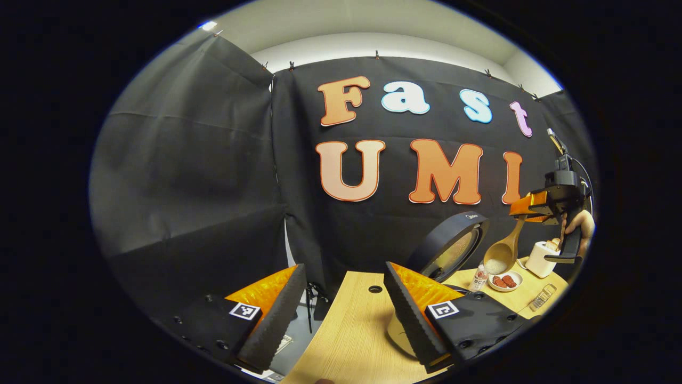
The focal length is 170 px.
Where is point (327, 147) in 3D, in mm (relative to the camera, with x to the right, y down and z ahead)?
(-67, -249, 773)

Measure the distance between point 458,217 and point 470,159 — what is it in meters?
0.55

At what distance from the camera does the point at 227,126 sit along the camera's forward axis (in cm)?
51.7

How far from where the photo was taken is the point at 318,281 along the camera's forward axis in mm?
973

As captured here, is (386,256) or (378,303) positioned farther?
(386,256)

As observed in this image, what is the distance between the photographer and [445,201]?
643 mm

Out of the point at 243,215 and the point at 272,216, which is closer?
the point at 243,215

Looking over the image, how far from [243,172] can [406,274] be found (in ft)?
2.35

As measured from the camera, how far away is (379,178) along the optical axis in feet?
2.36

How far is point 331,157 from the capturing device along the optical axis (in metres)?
0.78

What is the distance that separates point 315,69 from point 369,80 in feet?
1.14

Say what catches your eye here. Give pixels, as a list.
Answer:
- wooden spoon (505, 251)

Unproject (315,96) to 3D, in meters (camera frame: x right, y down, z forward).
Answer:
(-0.138, -0.581, 0.748)

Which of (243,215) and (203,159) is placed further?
(243,215)

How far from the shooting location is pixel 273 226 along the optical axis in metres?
0.79

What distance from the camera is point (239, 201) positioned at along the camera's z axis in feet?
1.96

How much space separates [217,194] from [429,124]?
0.91m

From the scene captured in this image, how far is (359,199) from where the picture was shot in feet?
2.52
